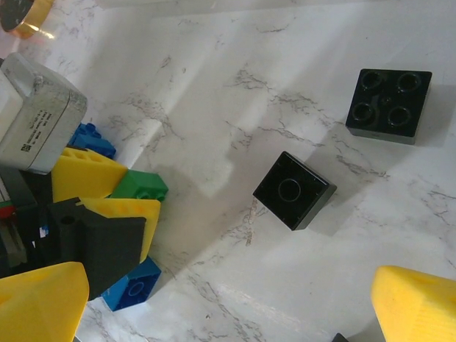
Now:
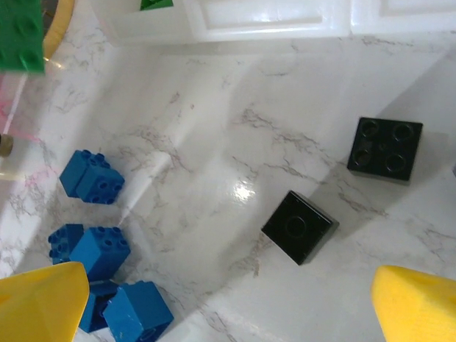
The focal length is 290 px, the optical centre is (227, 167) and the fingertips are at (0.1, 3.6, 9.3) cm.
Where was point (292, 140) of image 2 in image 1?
[288, 100]
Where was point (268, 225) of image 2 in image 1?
[260, 188]
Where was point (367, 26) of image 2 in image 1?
out of view
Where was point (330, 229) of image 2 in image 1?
[326, 191]
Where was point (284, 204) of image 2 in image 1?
[277, 166]
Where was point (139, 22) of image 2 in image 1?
out of view
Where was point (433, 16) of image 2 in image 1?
out of view
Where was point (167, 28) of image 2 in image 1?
out of view
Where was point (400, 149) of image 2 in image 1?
[405, 101]
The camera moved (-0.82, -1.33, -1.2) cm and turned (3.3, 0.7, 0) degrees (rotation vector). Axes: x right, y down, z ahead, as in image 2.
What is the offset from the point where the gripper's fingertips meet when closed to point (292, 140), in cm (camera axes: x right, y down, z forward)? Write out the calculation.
Same point in image 1: (288, 100)
Lens distortion: small
Corrected for the turn = (288, 100) rotated by (-3.3, -0.7, 0) degrees = (284, 118)
Parallax in y = 118 - 140 = -22 px
Pixels from centre = 118 - 167 = -49 px
Depth = (focal length · move down - pixels from centre · move ahead) / parallax = (290 · (-1.33) - (-49) · (-1.2)) / (-22) = (-385.7 - 58.8) / (-22) = -444.5 / (-22) = 20.2 cm
Right of the camera = (x - centre x) · depth / focal length = (292 - 227) · 20.2 / 290 = 4.5 cm
Down from the camera = (y - centre y) · depth / focal length = (140 - 167) · 20.2 / 290 = -1.9 cm
From the fingertips = (right, down, depth) - fingertips = (4.5, -1.9, 20.2) - (0.1, 3.6, 9.3) = (4.4, -5.5, 10.9) cm
Between the fingers? no
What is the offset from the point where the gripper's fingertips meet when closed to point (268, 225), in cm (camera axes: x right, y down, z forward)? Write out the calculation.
Same point in image 1: (260, 188)
Lens distortion: small
Corrected for the turn = (260, 188) rotated by (-3.3, -0.7, 0) degrees = (257, 205)
Parallax in y = 205 - 225 = -20 px
Pixels from centre = 205 - 167 = 38 px
Depth = (focal length · move down - pixels from centre · move ahead) / parallax = (290 · (-1.33) - 38 · (-1.2)) / (-20) = (-385.7 - (-45.6)) / (-20) = -340.1 / (-20) = 17.0 cm
Right of the camera = (x - centre x) · depth / focal length = (268 - 227) · 17.0 / 290 = 2.4 cm
Down from the camera = (y - centre y) · depth / focal length = (225 - 167) · 17.0 / 290 = 3.4 cm
From the fingertips = (right, down, depth) - fingertips = (2.4, 3.4, 17.0) - (0.1, 3.6, 9.3) = (2.3, -0.2, 7.7) cm
Between the fingers? no
